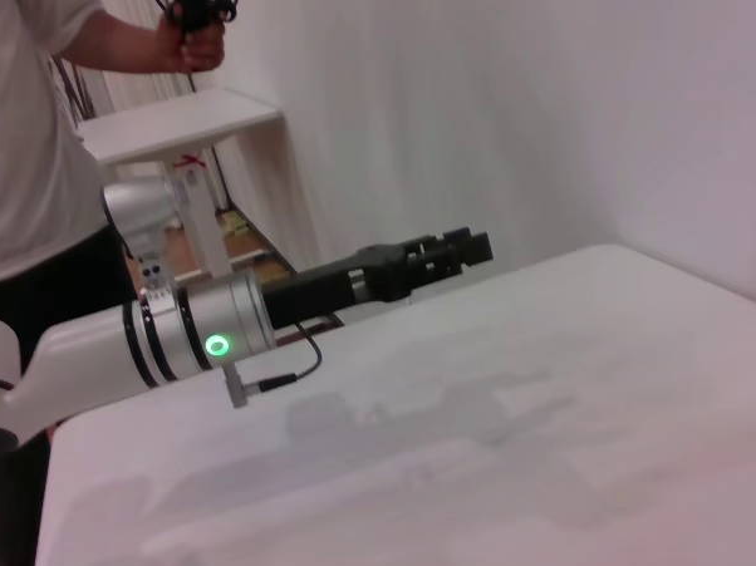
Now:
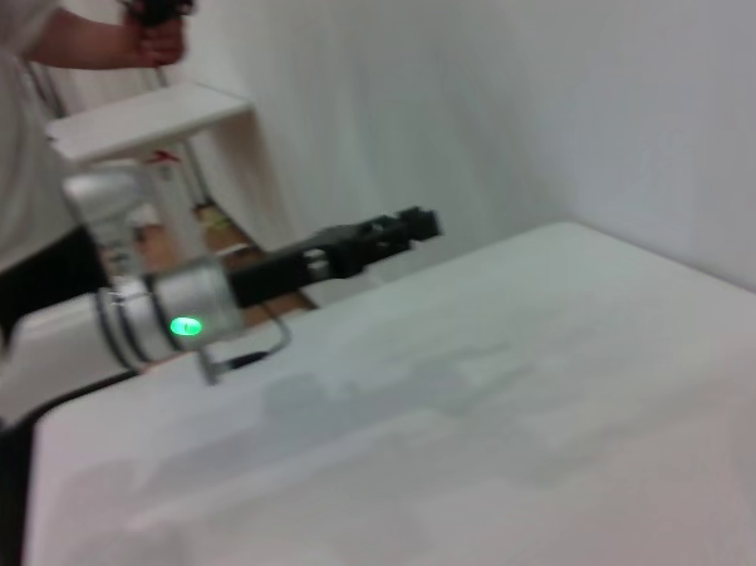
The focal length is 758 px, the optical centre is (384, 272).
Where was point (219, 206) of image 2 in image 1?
[239, 211]
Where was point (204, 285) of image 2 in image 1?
[236, 303]
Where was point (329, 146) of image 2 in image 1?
[358, 156]
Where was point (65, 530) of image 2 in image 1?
[79, 551]
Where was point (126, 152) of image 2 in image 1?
[153, 155]
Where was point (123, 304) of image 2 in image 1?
[153, 319]
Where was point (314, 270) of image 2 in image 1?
[354, 292]
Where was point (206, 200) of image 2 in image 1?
[227, 204]
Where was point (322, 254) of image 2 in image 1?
[360, 274]
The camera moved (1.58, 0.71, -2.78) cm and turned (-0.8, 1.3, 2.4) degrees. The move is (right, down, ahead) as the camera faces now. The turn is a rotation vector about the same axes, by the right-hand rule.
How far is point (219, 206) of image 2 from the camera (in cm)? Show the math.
Match in image 1: (239, 211)
Lens distortion: small
With the camera's turn undone = (239, 211) rotated by (0.8, -1.3, -2.4) degrees = (218, 207)
Parallax in x = 218 - 219 = -1 px, too small to triangulate
Estimated depth ≈ 355.9 cm
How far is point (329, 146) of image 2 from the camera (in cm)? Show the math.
Match in image 1: (358, 156)
Lens distortion: small
With the camera's turn undone = (358, 156) rotated by (0.8, -1.3, -2.4) degrees = (336, 147)
Parallax in x = 336 - 329 = 7 px, too small to triangulate
Estimated depth ≈ 166.1 cm
